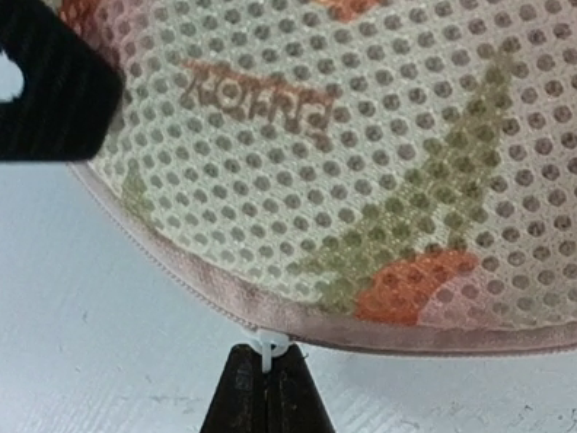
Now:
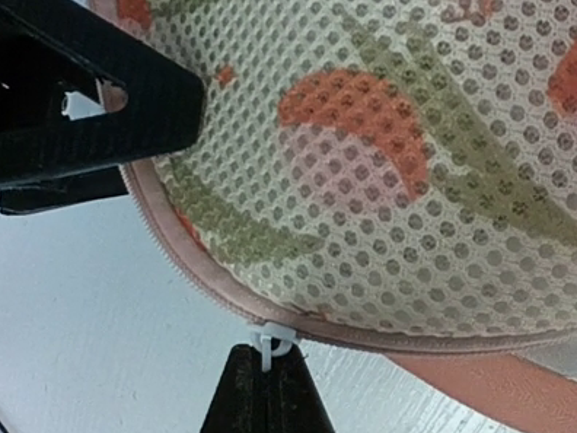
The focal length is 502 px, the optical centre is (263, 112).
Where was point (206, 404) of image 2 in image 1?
[180, 345]
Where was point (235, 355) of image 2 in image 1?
on the gripper
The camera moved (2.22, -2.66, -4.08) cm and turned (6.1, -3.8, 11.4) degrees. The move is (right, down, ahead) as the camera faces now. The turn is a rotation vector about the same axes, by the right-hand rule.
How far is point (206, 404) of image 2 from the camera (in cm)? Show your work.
Same point in image 1: (180, 345)
Lens distortion: too large to triangulate
Depth by eye ≈ 17.2 cm
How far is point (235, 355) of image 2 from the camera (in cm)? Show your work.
Same point in image 1: it moves with the camera, so can't triangulate
Depth by eye ≈ 8.6 cm
